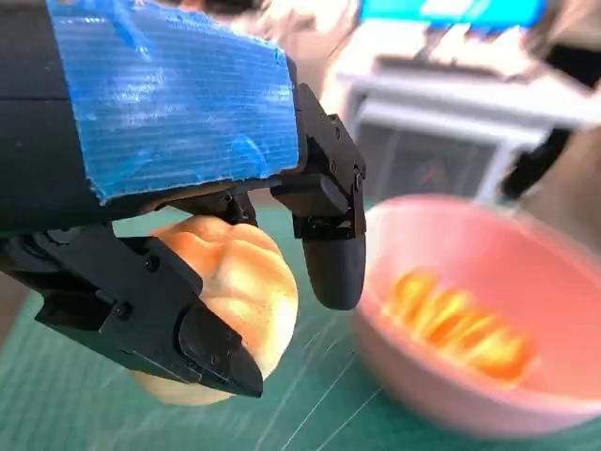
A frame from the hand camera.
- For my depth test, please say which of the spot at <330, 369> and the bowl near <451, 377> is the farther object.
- The spot at <330, 369>.
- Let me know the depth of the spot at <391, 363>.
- 9.0 in.
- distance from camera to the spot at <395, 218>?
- 13.1 in.
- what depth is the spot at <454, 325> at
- 11.1 in.
